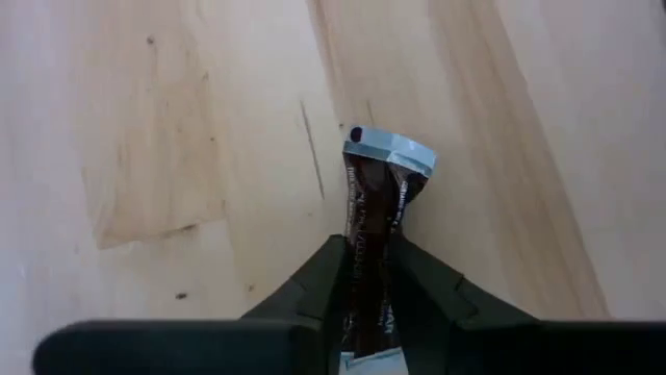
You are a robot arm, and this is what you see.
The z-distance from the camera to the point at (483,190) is 12.0 centimeters.
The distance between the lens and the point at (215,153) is 11.5 centimeters.
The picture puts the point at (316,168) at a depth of 11.7 centimeters.
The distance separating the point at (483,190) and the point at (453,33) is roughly 5.9 centimeters.
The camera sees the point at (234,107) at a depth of 11.7 centimeters.
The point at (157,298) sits 10.9 centimeters from the camera.
